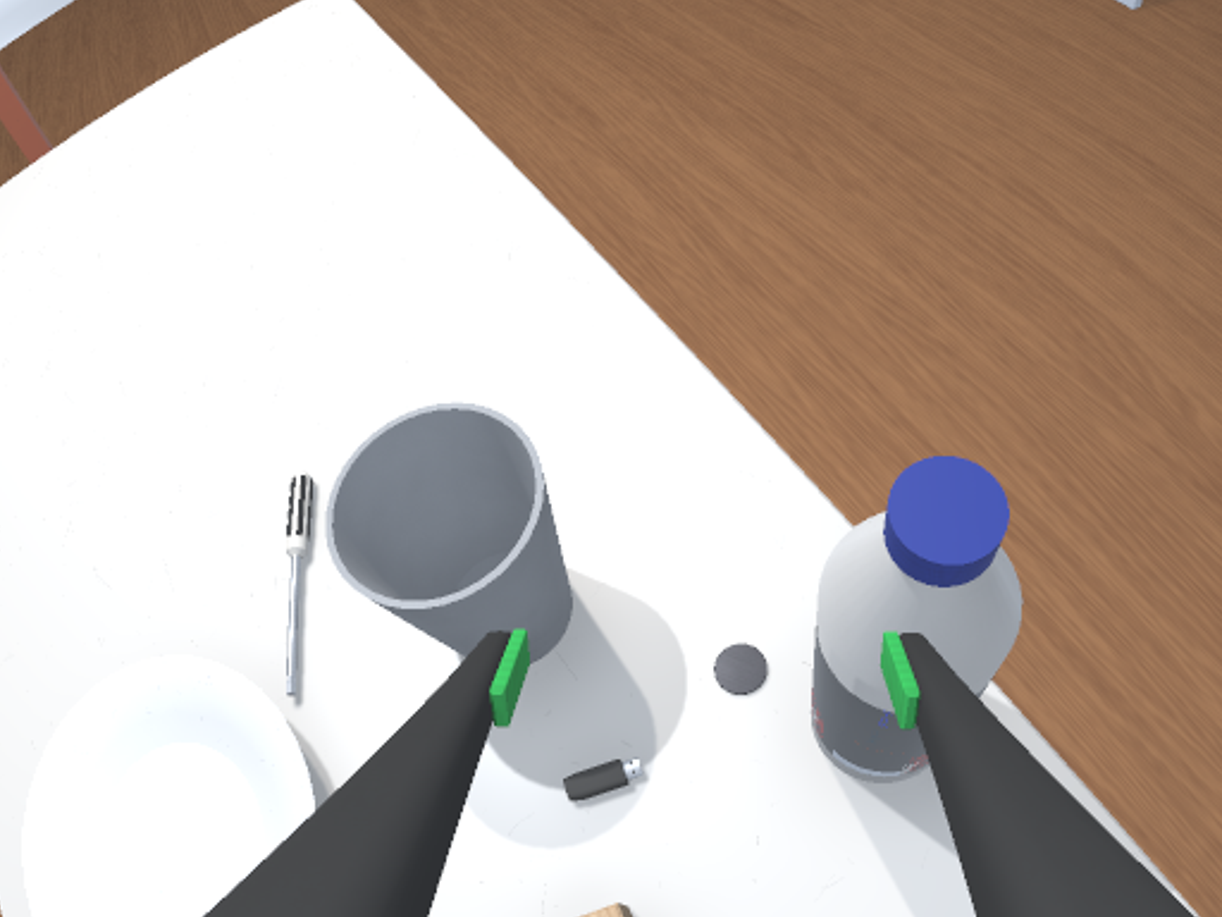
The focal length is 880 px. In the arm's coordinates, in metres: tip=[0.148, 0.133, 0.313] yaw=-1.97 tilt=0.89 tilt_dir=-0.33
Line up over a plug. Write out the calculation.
Plug: at (602, 779)
Where the gripper would land if lowered vertically: (761, 847)
Gap right in the picture ≈ -0.065 m
Gap up in the picture ≈ 0.029 m
Picture right, in the arm's axes = (cos(yaw), sin(yaw)) = (cos(-1.97), sin(-1.97)) = (-0.389, -0.921)
Picture up, in the arm's axes = (-sin(yaw), cos(yaw)) = (0.921, -0.389)
Move = gap right × picture right + gap up × picture up = -0.065 × (-0.389, -0.921) + 0.029 × (0.921, -0.389) = (0.052, 0.049) m
Goal = tip + move = (0.148, 0.133) + (0.052, 0.049) = (0.200, 0.182) m
Length of the move = √(0.052² + 0.049²) = 0.071 m
Lined up to begin with (within 0.02 m)? 0.071 ≥ 0.02, so no
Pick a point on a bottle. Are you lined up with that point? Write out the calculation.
Bottle: at (910, 593)
Where the gripper would land if lowered vertically: (761, 847)
Gap right in the picture ≈ 0.044 m
Gap up in the picture ≈ 0.044 m
Picture right, in the arm's axes = (cos(yaw), sin(yaw)) = (cos(-1.97), sin(-1.97)) = (-0.389, -0.921)
Picture up, in the arm's axes = (-sin(yaw), cos(yaw)) = (0.921, -0.389)
Move = gap right × picture right + gap up × picture up = 0.044 × (-0.389, -0.921) + 0.044 × (0.921, -0.389) = (0.023, -0.058) m
Goal = tip + move = (0.148, 0.133) + (0.023, -0.058) = (0.171, 0.075) m
Length of the move = √(0.023² + (-0.058)²) = 0.062 m
Lined up (within 0.02 m)? 0.062 ≥ 0.02, so no
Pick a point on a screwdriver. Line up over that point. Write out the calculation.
Screwdriver: at (297, 552)
Where the gripper would land if lowered vertically: (761, 847)
Gap right in the picture ≈ -0.233 m
Gap up in the picture ≈ 0.137 m
Picture right, in the arm's axes = (cos(yaw), sin(yaw)) = (cos(-1.97), sin(-1.97)) = (-0.389, -0.921)
Picture up, in the arm's axes = (-sin(yaw), cos(yaw)) = (0.921, -0.389)
Move = gap right × picture right + gap up × picture up = -0.233 × (-0.389, -0.921) + 0.137 × (0.921, -0.389) = (0.217, 0.161) m
Goal = tip + move = (0.148, 0.133) + (0.217, 0.161) = (0.365, 0.294) m
Length of the move = √(0.217² + 0.161²) = 0.270 m
Lined up to begin with (within 0.02 m)? 0.270 ≥ 0.02, so no
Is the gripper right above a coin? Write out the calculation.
Coin: at (741, 669)
Where the gripper would land if lowered vertically: (761, 847)
Gap right in the picture ≈ -0.008 m
Gap up in the picture ≈ 0.078 m
Picture right, in the arm's axes = (cos(yaw), sin(yaw)) = (cos(-1.97), sin(-1.97)) = (-0.389, -0.921)
Picture up, in the arm's axes = (-sin(yaw), cos(yaw)) = (0.921, -0.389)
Move = gap right × picture right + gap up × picture up = -0.008 × (-0.389, -0.921) + 0.078 × (0.921, -0.389) = (0.075, -0.023) m
Goal = tip + move = (0.148, 0.133) + (0.075, -0.023) = (0.223, 0.110) m
Length of the move = √(0.075² + (-0.023)²) = 0.078 m
Lined up (within 0.02 m)? 0.078 ≥ 0.02, so no
